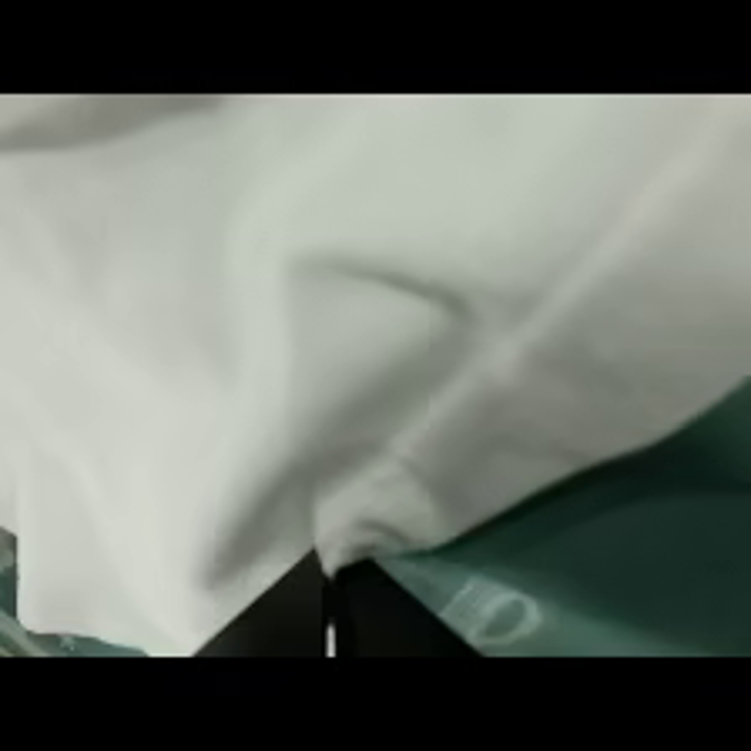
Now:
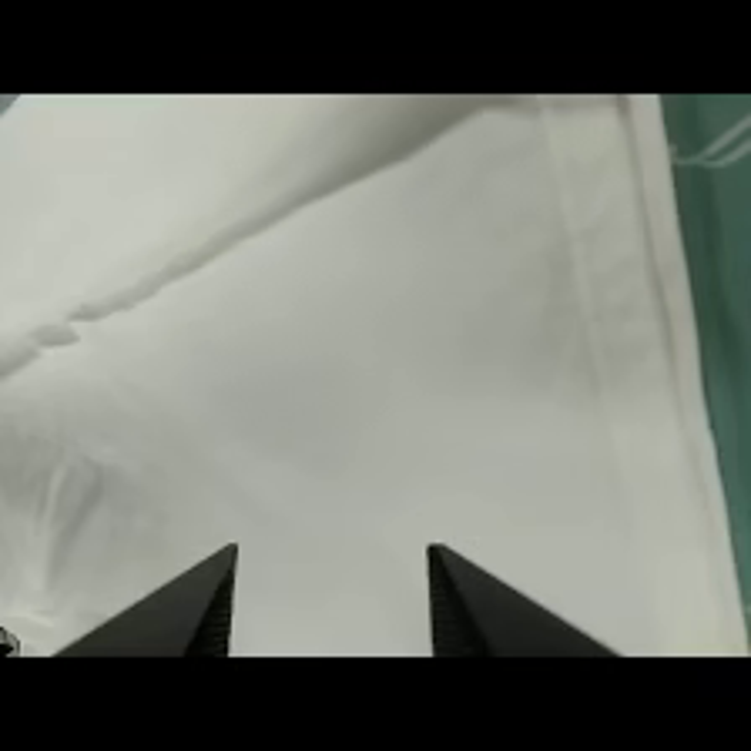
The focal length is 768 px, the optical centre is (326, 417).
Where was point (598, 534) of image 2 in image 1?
out of view
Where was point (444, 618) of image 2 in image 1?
on the gripper
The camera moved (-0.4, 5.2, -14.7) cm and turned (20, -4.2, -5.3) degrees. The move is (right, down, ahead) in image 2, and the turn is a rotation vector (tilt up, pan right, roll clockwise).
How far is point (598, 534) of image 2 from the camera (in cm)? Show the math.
In image 1: out of view, so can't triangulate
Estimated depth ≈ 23.1 cm
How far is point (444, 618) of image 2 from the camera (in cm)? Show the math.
In image 1: it moves with the camera, so can't triangulate
Estimated depth ≈ 17.9 cm
